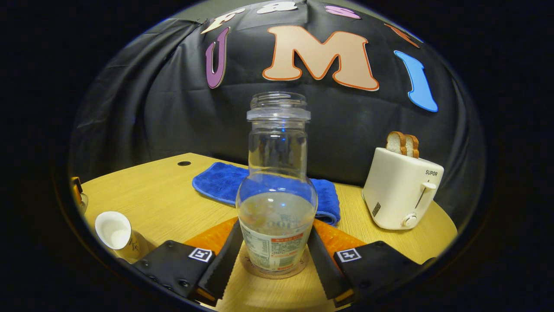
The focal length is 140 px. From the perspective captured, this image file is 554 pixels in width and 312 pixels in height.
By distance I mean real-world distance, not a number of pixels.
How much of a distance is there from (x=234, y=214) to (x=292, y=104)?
0.807 feet

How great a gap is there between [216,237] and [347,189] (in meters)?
0.418

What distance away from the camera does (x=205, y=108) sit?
520mm

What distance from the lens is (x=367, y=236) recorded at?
182mm

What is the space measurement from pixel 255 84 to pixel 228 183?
0.382m

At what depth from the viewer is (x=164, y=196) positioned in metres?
0.254

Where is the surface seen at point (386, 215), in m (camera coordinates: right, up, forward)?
(0.208, -0.119, 0.182)

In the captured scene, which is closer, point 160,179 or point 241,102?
point 160,179

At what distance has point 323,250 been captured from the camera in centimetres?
7.8

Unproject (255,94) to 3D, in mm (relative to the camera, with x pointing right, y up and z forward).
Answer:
(-76, 258, 432)

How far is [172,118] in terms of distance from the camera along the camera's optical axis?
1.933 ft

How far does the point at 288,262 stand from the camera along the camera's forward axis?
101 millimetres

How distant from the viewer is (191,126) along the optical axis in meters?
0.581

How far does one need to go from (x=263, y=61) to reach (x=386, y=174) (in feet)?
1.766

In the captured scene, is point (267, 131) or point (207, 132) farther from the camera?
point (207, 132)

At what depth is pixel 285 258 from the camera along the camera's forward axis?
0.315 ft

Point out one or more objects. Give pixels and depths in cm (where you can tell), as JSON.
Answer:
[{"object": "folded blue towel", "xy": [217, 180], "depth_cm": 33.9}, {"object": "teacup", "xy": [113, 232]}, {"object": "white toaster", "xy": [404, 195]}, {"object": "water bottle", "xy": [277, 195]}, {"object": "coaster", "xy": [272, 272]}]

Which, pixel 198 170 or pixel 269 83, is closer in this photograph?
pixel 269 83
